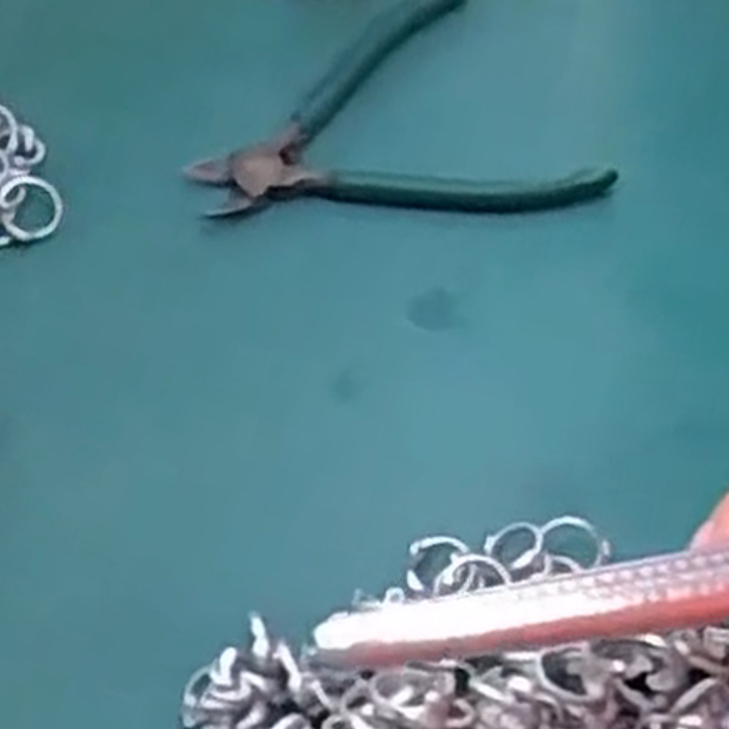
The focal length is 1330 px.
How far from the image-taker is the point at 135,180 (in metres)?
0.492

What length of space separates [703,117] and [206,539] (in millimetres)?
246

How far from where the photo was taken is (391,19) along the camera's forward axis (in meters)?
0.523

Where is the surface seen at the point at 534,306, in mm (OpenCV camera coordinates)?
(59, -21, 461)

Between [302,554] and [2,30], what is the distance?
0.268 meters

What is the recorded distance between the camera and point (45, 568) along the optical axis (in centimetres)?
40.0

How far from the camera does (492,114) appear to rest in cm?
48.7

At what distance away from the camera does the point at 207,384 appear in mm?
436

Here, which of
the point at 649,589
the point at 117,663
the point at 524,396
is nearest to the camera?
the point at 649,589

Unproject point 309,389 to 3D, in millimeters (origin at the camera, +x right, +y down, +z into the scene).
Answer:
(-18, 8, 439)

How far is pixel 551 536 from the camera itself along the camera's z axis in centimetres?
39.9

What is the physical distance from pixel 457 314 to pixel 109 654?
0.533 ft

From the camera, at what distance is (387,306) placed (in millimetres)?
456

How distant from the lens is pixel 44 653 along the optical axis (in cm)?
38.9

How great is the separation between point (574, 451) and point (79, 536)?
0.157 metres

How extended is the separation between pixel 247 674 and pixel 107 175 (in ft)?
0.672

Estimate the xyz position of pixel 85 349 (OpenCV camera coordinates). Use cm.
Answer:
(-9.4, -0.5, 44.6)

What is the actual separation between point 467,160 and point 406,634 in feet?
0.743

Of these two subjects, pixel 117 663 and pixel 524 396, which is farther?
pixel 524 396

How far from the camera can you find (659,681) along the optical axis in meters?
0.375

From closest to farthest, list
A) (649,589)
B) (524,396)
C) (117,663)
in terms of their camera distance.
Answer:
(649,589) < (117,663) < (524,396)

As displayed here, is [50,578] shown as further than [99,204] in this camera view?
No
